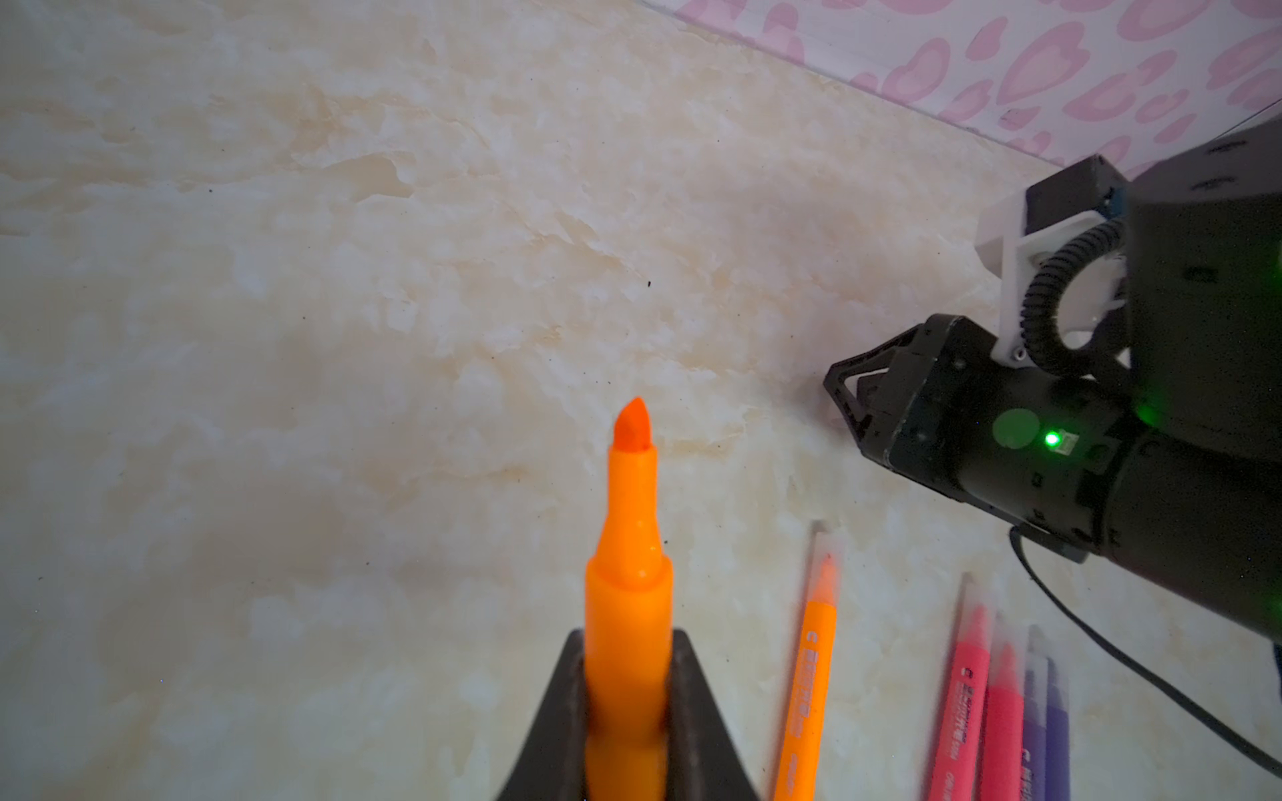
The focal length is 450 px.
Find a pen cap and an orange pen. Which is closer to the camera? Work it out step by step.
Pen cap: pixel (1008, 635), depth ≈ 27.8 cm
Orange pen: pixel (629, 569), depth ≈ 7.0 cm
Depths: 7.0 < 27.8
Closer to the camera: orange pen
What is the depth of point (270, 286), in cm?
21.0
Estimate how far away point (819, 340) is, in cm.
30.9
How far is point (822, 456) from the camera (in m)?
0.28
